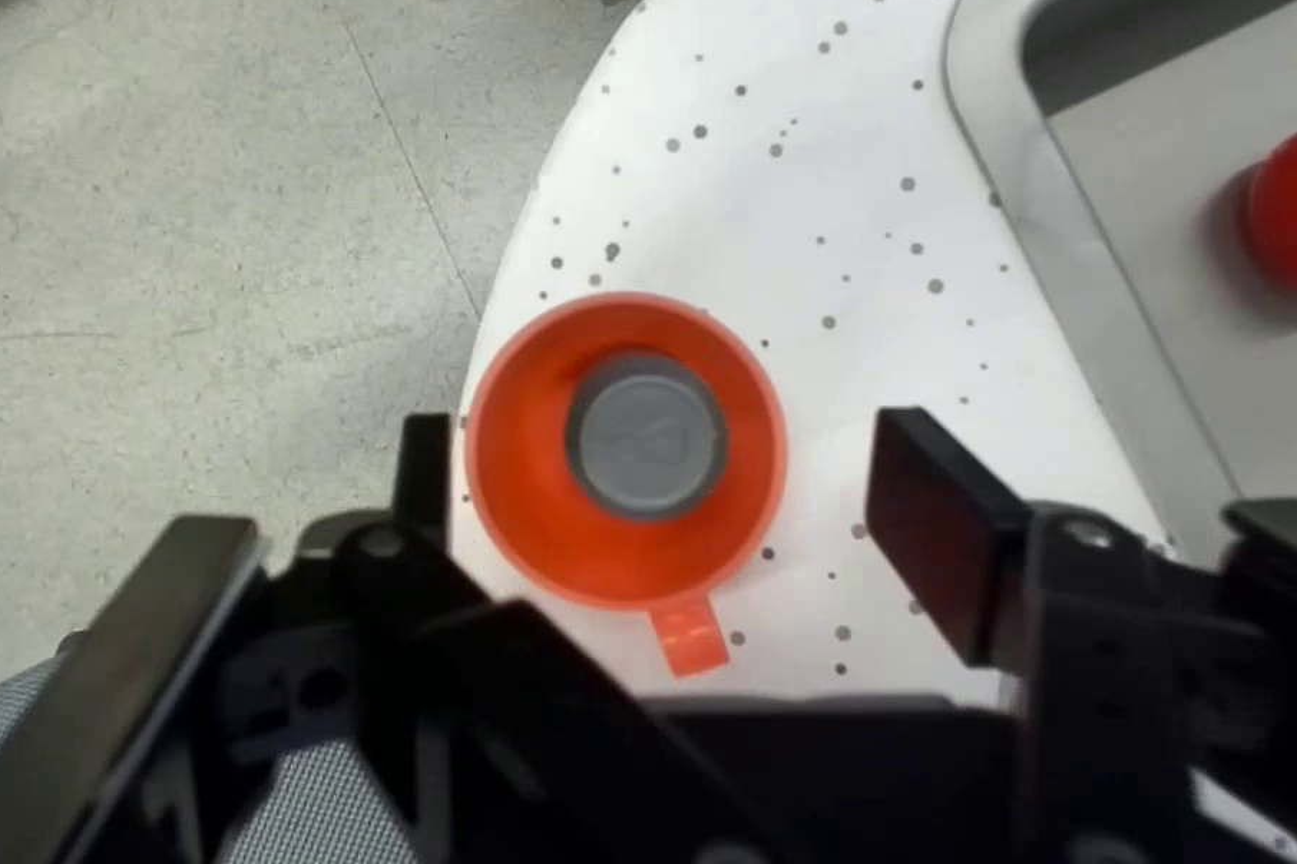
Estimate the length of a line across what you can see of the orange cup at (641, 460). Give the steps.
Real size: about 5.5 cm
Opposite edges: (554, 594), (727, 330)
Apparent size = sqrt((727 - 554)^2 + (594 - 330)^2) = 316 px
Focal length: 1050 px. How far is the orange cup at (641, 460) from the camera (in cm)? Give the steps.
Distance from the camera = focal length * real size / apparent size = 1050 * 5.5 / 316 = 18.3 cm
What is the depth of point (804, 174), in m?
0.218
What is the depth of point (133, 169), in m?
0.806
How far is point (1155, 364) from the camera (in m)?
0.203
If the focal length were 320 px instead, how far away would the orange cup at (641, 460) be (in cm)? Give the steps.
Distance from the camera = focal length * real size / apparent size = 320 * 5.5 / 316 = 5.6 cm
